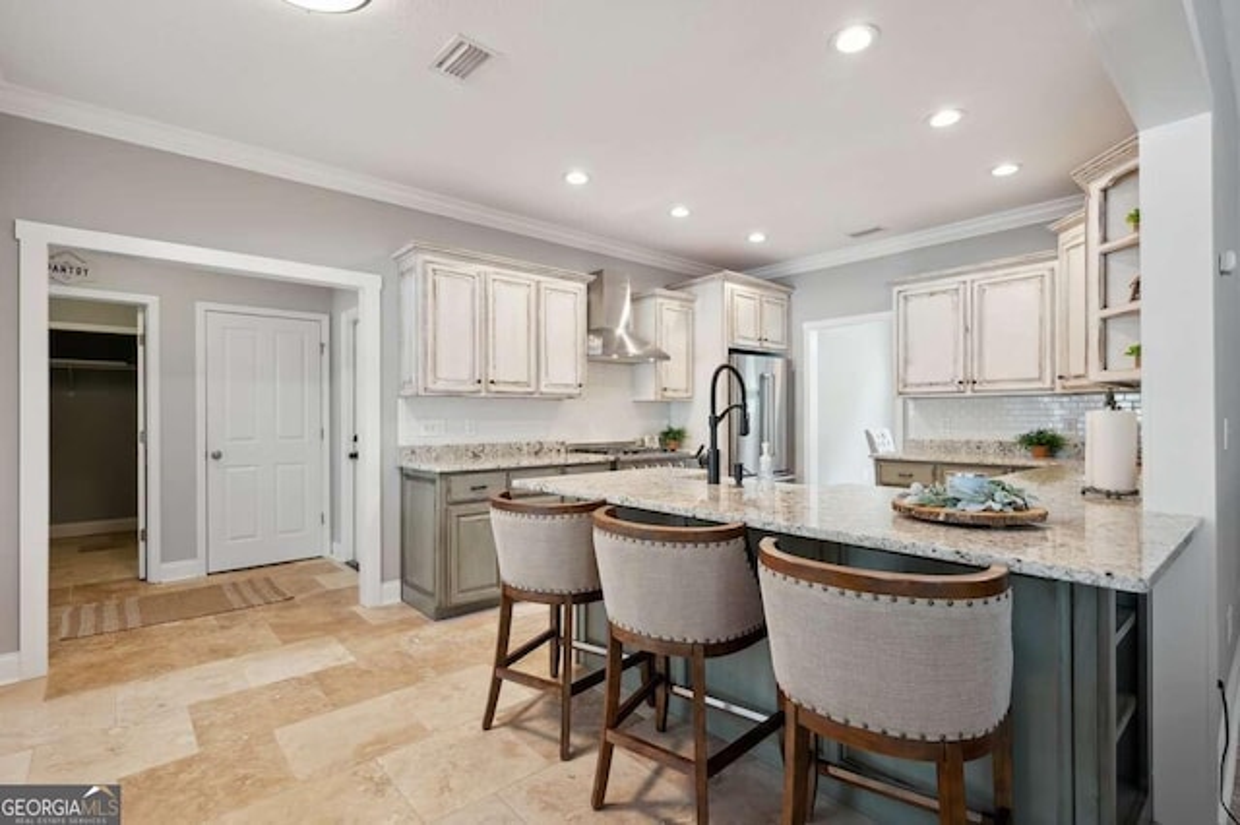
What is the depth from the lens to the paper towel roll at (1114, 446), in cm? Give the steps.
Opposite edges: (1112, 409), (1111, 493)
Real span across the view ≈ 31.6 cm
Apparent span = √((1112 - 1111)² + (493 - 409)²) = 84 px
Focal length ≈ 610 px
Depth = focal length × real span / apparent span = 610 × 31.6 / 84 = 229.5 cm
